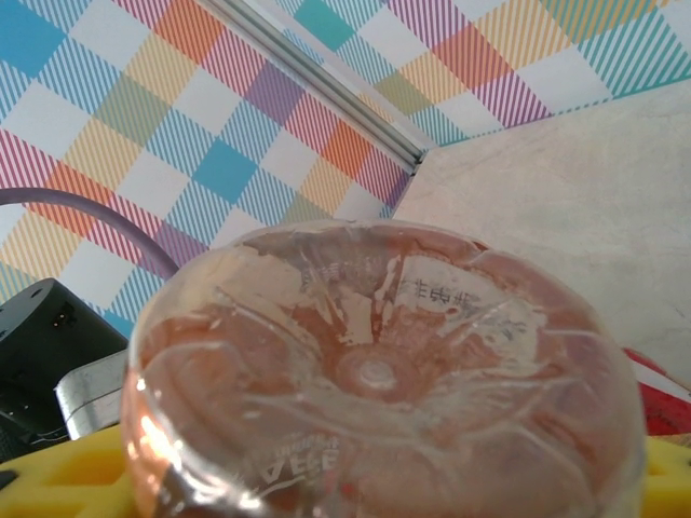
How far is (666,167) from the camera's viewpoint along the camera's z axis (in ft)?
1.290

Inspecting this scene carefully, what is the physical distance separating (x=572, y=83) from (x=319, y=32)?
0.401 m

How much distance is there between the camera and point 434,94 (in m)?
0.689

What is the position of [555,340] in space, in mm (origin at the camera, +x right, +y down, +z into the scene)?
(40, 15, 79)

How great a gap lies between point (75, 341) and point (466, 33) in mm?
561

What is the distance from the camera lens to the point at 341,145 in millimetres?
847

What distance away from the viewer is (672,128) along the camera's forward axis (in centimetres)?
41.0

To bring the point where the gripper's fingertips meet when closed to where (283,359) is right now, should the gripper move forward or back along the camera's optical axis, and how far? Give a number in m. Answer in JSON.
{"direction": "back", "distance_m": 0.020}

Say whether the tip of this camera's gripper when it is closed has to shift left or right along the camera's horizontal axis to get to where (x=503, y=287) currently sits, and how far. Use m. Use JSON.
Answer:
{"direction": "right", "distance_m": 0.034}

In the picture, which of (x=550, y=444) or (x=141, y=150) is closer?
(x=550, y=444)

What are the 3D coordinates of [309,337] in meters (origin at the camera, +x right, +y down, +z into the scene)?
(-0.006, 0.014, 0.080)

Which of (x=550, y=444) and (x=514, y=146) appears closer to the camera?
(x=550, y=444)

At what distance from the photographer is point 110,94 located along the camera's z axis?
674 mm

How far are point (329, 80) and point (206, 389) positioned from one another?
0.820 metres

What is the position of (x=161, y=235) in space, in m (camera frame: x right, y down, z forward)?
(-0.305, -0.042, 0.720)

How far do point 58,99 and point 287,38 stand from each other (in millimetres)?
386

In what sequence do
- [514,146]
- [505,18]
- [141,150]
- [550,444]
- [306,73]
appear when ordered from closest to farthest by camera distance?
[550,444], [505,18], [514,146], [141,150], [306,73]

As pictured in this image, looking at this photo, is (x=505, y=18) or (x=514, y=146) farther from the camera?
(x=514, y=146)

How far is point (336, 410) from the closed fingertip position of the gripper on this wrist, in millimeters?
31

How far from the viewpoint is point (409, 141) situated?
87.1 cm

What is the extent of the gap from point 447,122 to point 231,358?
748 mm

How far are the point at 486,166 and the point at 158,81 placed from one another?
0.550 metres

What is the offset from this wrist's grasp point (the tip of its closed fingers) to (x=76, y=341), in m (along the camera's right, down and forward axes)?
(-0.118, 0.001, 0.093)

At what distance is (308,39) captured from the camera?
72.9 cm

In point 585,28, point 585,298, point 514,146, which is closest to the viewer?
point 585,298

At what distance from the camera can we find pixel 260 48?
76.4cm

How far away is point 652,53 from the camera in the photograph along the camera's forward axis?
0.439 m
